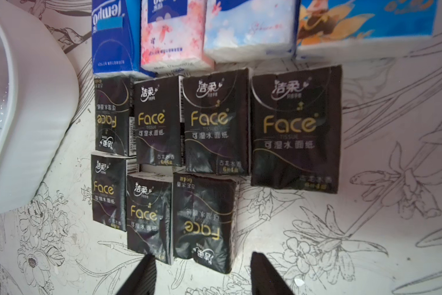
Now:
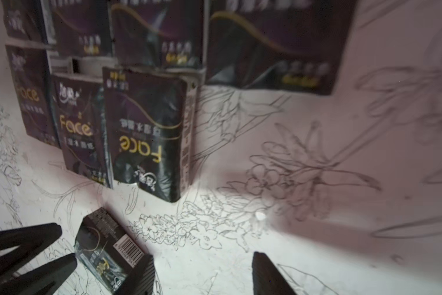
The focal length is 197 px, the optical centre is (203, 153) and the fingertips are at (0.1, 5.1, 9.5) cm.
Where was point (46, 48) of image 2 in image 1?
[125, 158]
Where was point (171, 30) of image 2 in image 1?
[227, 154]
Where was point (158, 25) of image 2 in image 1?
[217, 151]
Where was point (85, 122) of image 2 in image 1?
[153, 210]
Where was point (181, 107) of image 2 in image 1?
[233, 199]
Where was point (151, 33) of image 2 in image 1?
[212, 154]
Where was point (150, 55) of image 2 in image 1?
[210, 166]
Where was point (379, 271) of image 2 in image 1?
out of view
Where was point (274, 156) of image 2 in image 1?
[303, 230]
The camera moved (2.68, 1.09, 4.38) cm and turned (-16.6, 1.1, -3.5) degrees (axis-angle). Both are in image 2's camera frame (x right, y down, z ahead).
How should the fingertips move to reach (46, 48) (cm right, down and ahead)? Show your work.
In image 1: (125, 158)
Lens distortion: small
With the camera's turn undone = (125, 158) rotated by (16.6, -1.1, 3.5) degrees = (119, 94)
Shift in x = 119 - 46 = 73 px
Pixels from centre = 119 - 203 = -84 px
Depth = (focal length * move right - pixels from centre * move ahead) / shift = (197 * 2.68 - (-84) * 4.38) / 73 = (527.96 - (-367.92)) / 73 = 895.88 / 73 = 12.3 cm
Right of the camera ~ -9.8 cm
Down from the camera ~ -6.1 cm
From the fingertips = (right, down, depth) - fingertips = (-9.8, -6.1, 12.3) - (0.1, 5.1, 9.5) = (-9.9, -11.2, 2.8) cm
Is that point where the fingertips would close? no
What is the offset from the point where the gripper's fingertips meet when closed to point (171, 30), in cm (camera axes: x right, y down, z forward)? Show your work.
In image 1: (227, 154)
Lens distortion: small, but non-square pixels can throw off triangulation
Estimated depth ~ 7.9 cm
Right of the camera ~ -1.3 cm
Down from the camera ~ -4.6 cm
From the fingertips = (right, down, depth) - fingertips = (-1.3, -4.6, 7.9) - (0.1, 5.1, 9.5) = (-1.4, -9.7, -1.6) cm
Is that point where the fingertips would close? no
